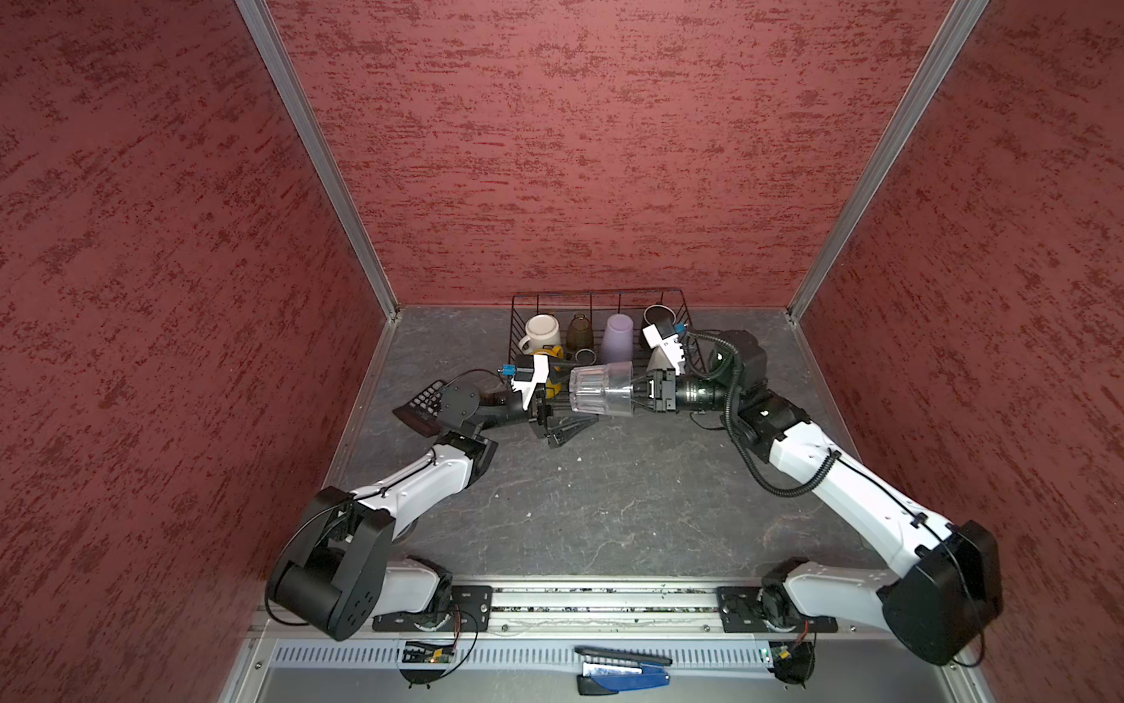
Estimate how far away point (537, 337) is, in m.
1.038
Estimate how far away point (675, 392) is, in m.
0.613
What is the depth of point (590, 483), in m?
0.908
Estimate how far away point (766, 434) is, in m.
0.557
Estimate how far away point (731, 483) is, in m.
0.912
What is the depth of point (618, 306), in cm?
114.5
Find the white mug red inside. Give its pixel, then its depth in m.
(541, 331), 1.046 m
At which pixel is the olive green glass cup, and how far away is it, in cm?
(579, 332), 105.4 cm
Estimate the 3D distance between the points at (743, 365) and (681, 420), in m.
0.472
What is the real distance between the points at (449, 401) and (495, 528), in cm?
37.7
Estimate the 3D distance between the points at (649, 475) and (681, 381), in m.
0.362
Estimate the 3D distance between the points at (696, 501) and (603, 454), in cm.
21.8
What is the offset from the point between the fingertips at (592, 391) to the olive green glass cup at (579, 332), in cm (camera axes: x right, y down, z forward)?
-1.7, -10.9, 38.0
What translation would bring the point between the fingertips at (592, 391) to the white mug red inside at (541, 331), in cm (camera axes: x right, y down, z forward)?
-11.1, -11.1, 37.2
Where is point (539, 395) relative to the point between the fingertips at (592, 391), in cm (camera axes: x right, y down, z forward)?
-8.4, 0.5, -1.0
